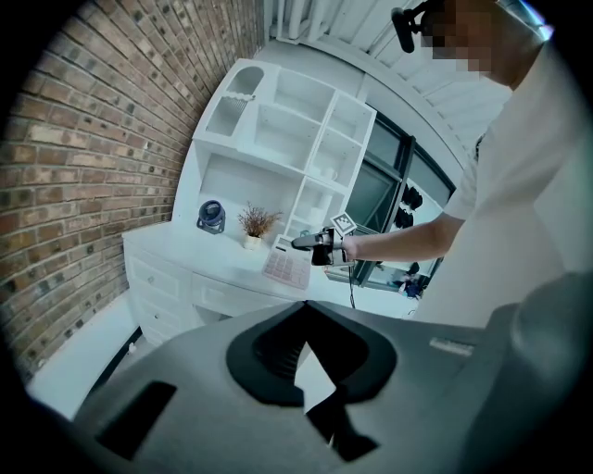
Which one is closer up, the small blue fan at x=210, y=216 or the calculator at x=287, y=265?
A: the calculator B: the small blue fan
A: the calculator
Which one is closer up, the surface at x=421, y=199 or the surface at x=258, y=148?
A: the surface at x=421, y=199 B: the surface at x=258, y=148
B: the surface at x=258, y=148
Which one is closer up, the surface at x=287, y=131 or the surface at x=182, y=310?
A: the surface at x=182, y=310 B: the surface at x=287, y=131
A: the surface at x=182, y=310
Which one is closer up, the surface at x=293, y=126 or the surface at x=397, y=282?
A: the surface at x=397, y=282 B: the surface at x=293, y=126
B: the surface at x=293, y=126
